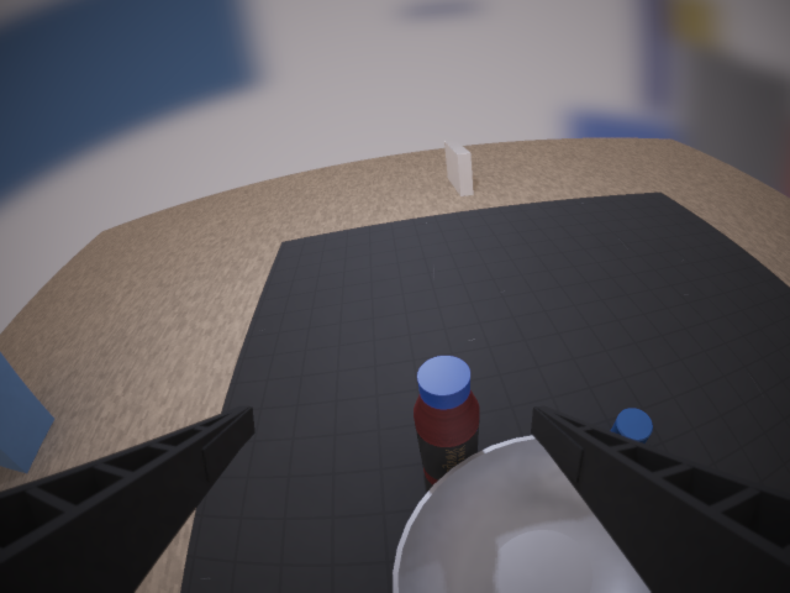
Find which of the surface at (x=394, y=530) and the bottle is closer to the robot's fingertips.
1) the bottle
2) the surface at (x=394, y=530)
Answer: 1
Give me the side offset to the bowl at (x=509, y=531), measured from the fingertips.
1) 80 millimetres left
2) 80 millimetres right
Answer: 2
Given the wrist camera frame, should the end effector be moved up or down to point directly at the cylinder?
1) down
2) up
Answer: 1
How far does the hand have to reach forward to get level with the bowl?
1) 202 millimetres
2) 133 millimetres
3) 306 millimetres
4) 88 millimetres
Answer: 4
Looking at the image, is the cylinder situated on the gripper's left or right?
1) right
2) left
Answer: 1
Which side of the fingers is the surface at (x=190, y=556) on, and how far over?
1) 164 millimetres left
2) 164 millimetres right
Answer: 1
